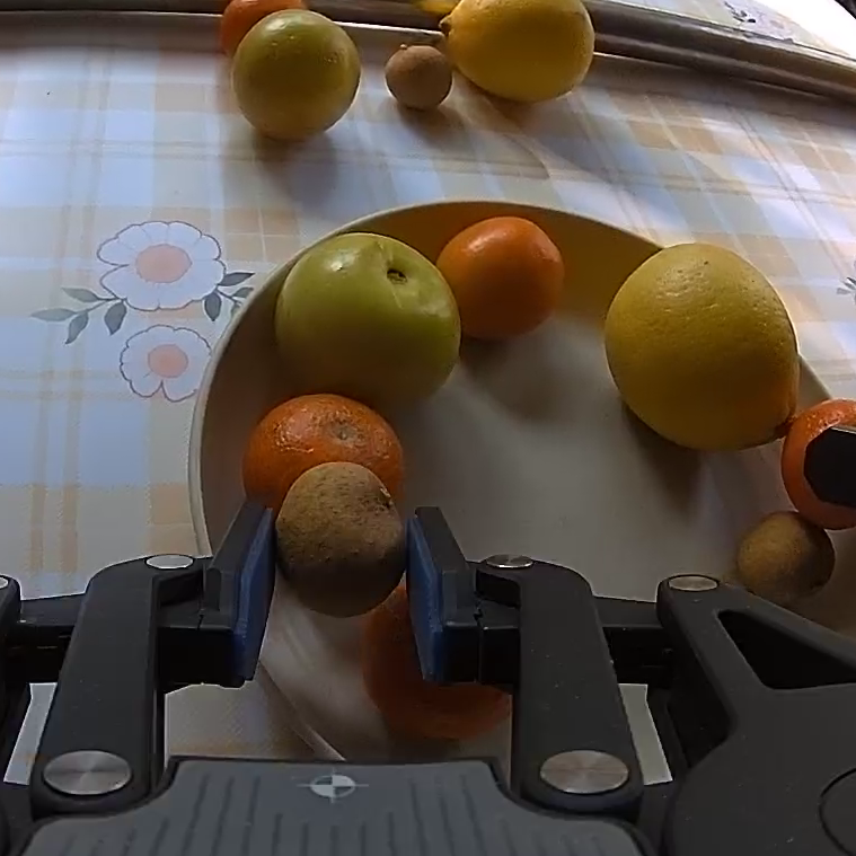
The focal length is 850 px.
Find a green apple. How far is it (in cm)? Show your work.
Position in the image: (369, 318)
Endpoints: (275, 298), (460, 340)
Size in pixels = sqrt((460 - 275)^2 + (340 - 298)^2) = 190 px
True size: about 4.9 cm
Depth = focal length * true size / size in pixels = 850 * 4.9 / 190 = 21.9 cm
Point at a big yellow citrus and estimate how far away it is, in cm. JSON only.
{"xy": [704, 347], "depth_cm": 21.7}
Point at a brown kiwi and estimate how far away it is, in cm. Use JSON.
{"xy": [340, 534], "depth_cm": 13.1}
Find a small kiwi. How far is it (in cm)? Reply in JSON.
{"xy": [420, 74], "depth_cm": 33.5}
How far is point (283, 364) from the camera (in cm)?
22.1
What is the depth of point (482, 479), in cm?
23.1
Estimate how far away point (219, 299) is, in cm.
26.2
